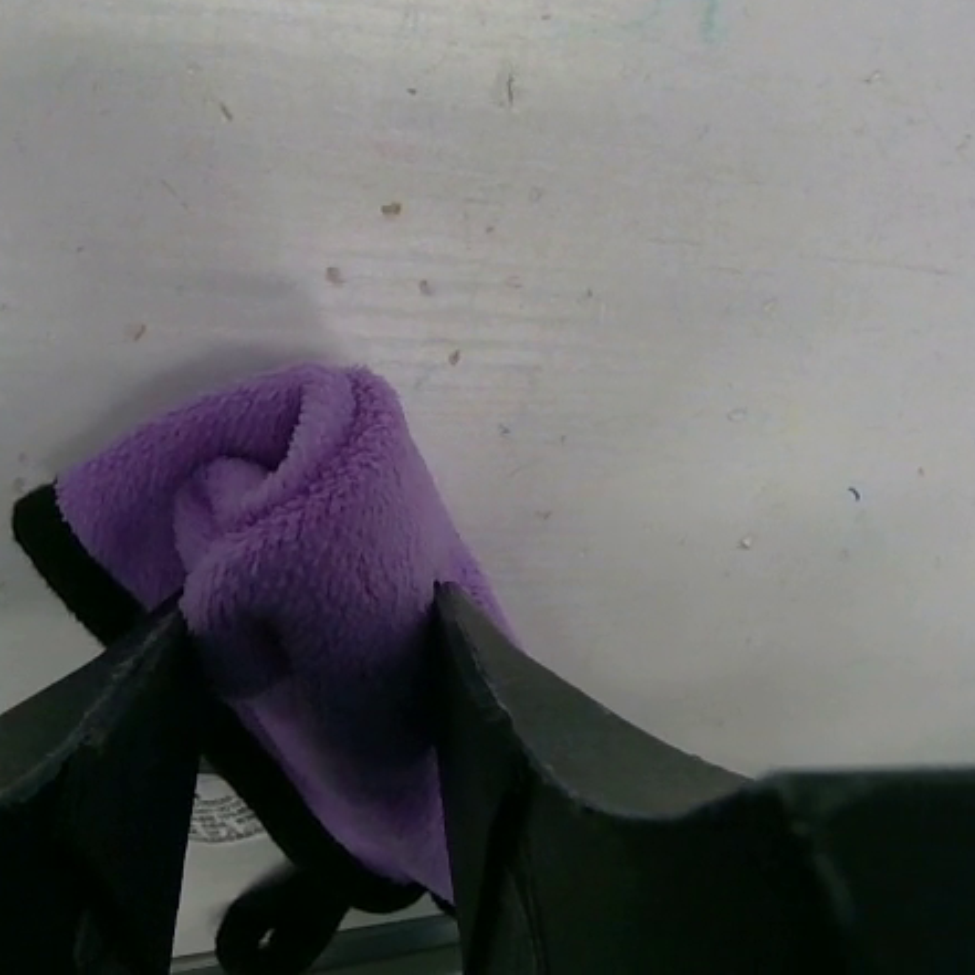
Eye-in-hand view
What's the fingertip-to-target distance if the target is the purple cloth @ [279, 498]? About 1.2 inches.
